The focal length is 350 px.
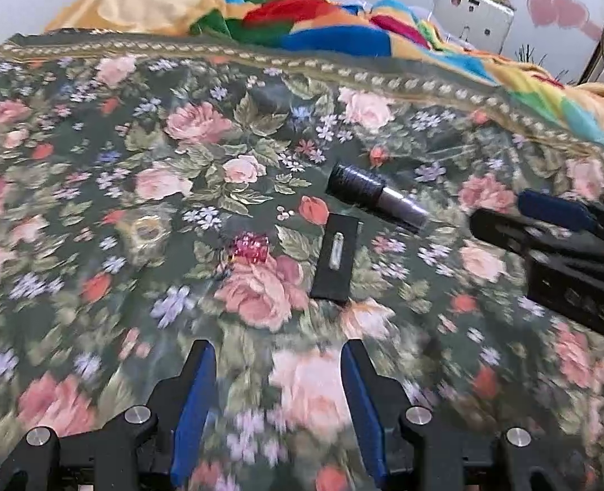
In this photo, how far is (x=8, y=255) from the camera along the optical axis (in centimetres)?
19.4

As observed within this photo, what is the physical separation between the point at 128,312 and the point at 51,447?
0.460 ft

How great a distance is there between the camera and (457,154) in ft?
0.966

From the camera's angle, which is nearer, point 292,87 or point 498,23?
point 292,87

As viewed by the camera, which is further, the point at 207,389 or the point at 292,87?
the point at 292,87

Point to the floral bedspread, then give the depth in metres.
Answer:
[52,214], 0.225 metres

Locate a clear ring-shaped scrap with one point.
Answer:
(147, 232)

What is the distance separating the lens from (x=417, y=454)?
6.7 centimetres

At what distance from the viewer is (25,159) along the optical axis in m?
0.248

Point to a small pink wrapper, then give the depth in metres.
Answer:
[249,247], 0.230 metres

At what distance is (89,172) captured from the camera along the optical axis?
0.256 meters

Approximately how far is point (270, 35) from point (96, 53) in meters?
0.225

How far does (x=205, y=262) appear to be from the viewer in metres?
0.218

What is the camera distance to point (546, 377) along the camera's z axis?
0.201 metres

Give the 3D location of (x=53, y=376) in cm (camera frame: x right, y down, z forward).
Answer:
(-14.5, 7.6, 15.4)

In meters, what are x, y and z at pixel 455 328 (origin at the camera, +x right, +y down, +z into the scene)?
(0.106, 0.056, 0.217)

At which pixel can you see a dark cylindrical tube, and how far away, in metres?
[374,195], 0.260 metres

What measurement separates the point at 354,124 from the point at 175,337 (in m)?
0.232

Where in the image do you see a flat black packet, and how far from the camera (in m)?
(336, 266), 0.228 m

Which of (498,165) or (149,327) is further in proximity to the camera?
(498,165)

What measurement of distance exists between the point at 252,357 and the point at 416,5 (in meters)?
1.940

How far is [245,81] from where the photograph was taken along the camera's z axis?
0.980 ft

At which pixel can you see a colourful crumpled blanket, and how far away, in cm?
[335,22], 37.2 cm
